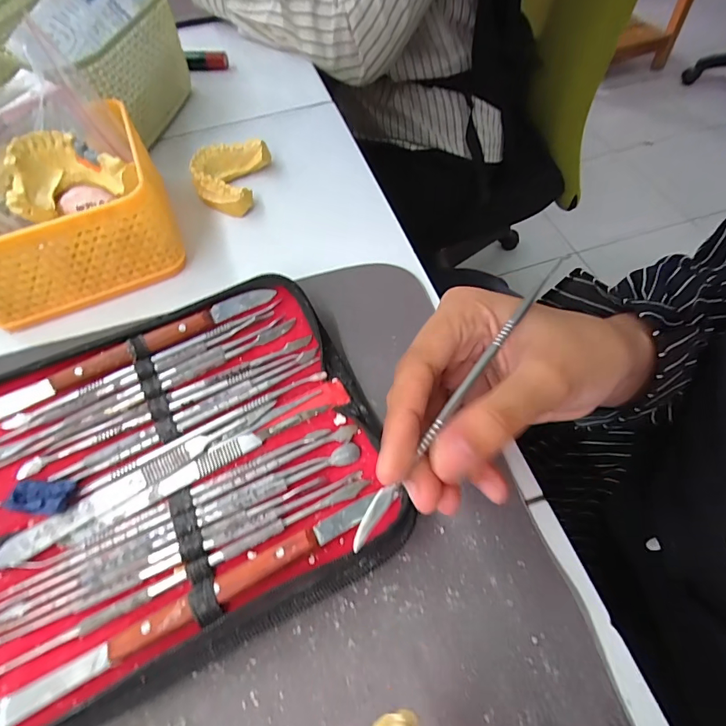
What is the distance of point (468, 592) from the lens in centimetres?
18.5

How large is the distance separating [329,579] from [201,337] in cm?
14.7

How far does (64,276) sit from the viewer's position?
27.5 cm

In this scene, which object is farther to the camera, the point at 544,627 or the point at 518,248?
the point at 518,248

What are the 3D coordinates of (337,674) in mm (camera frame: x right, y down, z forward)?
(-10, 123, 173)

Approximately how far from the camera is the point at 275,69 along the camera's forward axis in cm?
49.9

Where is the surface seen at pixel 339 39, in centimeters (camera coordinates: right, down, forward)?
(-2.3, -32.9, 44.7)

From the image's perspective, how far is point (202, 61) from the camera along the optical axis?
0.469 m

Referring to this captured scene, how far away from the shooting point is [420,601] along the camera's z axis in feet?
0.608

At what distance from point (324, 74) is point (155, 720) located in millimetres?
554

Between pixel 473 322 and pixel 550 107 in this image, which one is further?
pixel 550 107

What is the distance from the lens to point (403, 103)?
2.089 feet

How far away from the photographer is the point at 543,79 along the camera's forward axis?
2.378 ft

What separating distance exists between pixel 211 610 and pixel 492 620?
113 millimetres

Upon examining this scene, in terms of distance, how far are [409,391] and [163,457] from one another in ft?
0.457

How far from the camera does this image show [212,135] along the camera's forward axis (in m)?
0.406

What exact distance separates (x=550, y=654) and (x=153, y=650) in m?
0.156

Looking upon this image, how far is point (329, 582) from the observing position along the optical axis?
18.1 centimetres

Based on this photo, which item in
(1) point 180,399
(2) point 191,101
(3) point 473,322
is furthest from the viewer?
(2) point 191,101

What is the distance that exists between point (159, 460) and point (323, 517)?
0.296 ft

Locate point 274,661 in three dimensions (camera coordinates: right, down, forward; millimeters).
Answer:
(-35, 120, 177)

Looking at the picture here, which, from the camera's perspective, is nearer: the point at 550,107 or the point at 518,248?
the point at 550,107

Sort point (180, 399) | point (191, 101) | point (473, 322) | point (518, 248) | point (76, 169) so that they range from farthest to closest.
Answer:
point (518, 248) → point (191, 101) → point (76, 169) → point (180, 399) → point (473, 322)
